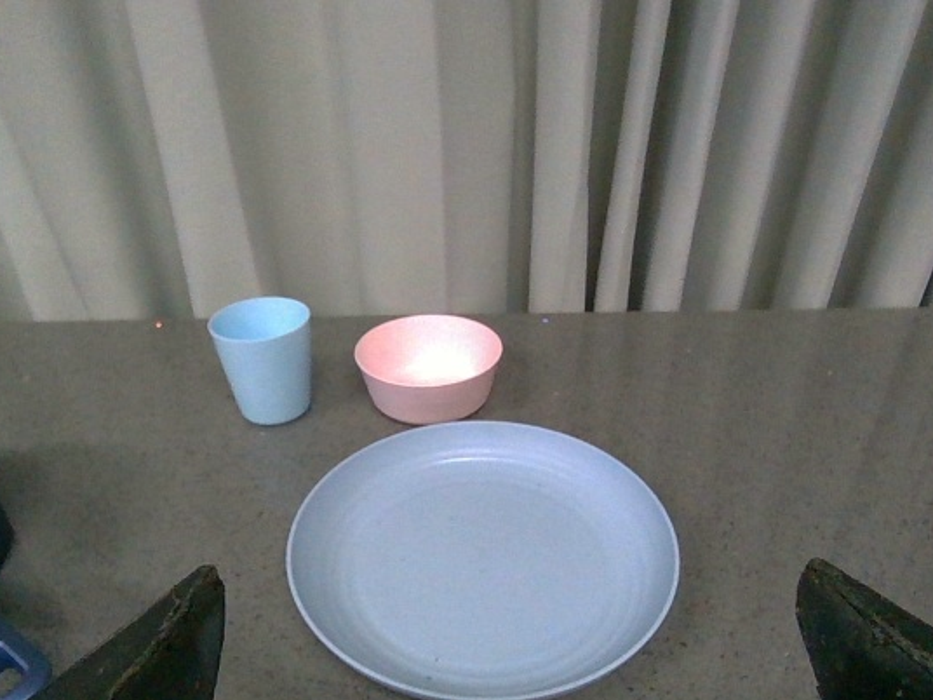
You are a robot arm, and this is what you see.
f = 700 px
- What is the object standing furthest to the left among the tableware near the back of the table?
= A light blue cup.
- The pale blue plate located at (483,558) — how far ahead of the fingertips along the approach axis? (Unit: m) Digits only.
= 0.247
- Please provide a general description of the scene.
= Several pieces of tableware are arranged on a dark, speckled surface in front of a pale pleated curtain. Dark gripper fingers are visible at the lower left and lower right, and part of a blue object appears at the lower left edge.
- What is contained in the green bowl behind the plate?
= The bowl behind the plate is pink rather than green, and it appears to be empty.
